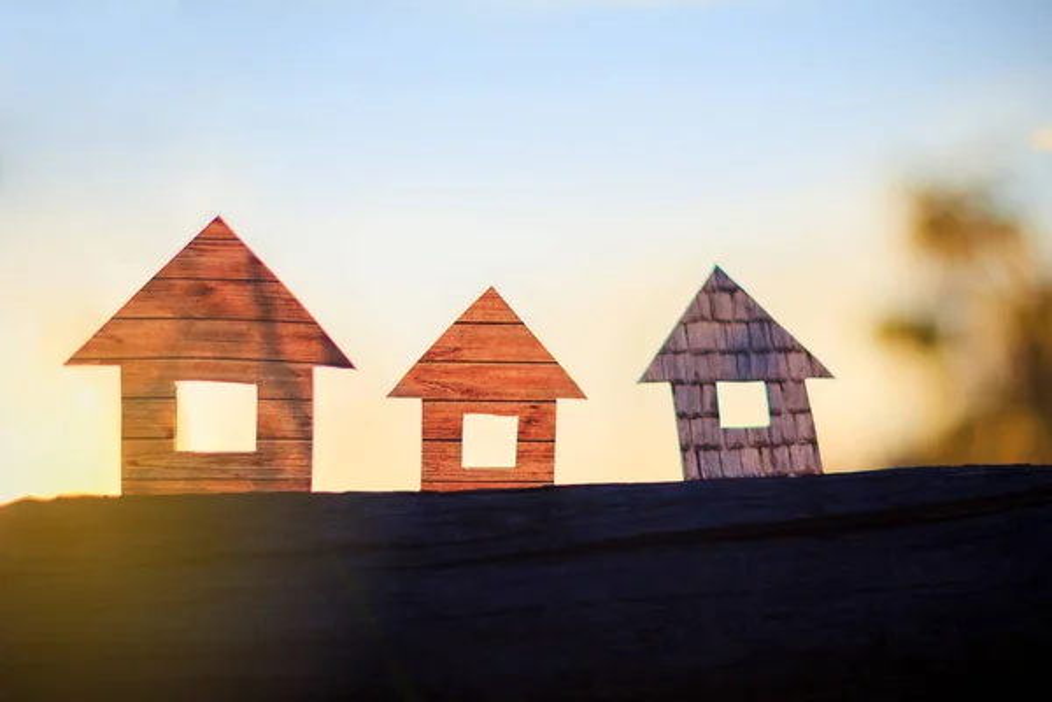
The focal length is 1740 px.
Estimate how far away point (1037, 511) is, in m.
0.24
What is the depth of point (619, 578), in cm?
23.3
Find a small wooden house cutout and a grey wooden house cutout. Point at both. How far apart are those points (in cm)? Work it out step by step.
Small wooden house cutout: at (214, 344), depth ≈ 49.4 cm
Grey wooden house cutout: at (739, 358), depth ≈ 53.9 cm
Difference in the image plane ≈ 15.4 cm
Depth difference = 53.9 − 49.4 = 4.5 cm
Total distance = √(difference in the image plane² + depth difference²) = √(15.4² + 4.5²) = 16.0 cm
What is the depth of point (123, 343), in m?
0.50
